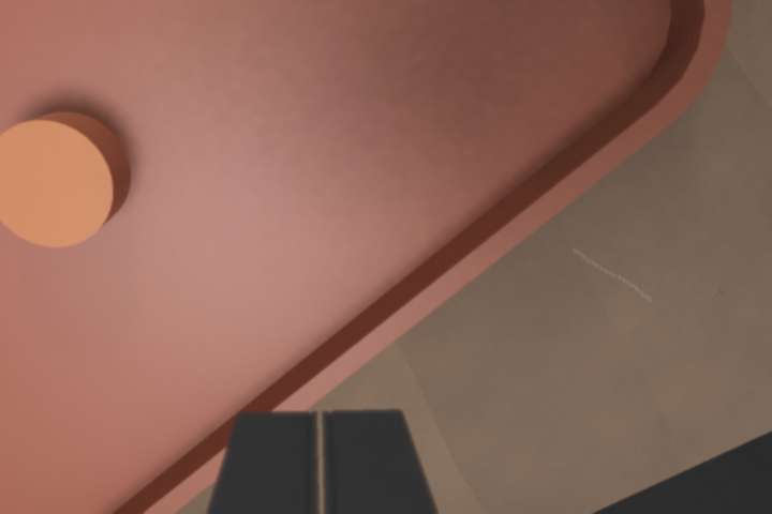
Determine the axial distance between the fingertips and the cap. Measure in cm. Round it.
About 10 centimetres
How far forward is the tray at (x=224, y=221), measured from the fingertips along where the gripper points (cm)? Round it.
About 11 centimetres
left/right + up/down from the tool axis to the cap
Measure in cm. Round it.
7 centimetres to the left / 2 centimetres up
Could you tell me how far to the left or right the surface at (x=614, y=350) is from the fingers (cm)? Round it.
9 centimetres to the right
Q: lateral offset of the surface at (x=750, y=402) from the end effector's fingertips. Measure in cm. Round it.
13 centimetres to the right
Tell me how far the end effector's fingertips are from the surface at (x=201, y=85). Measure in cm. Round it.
About 12 centimetres
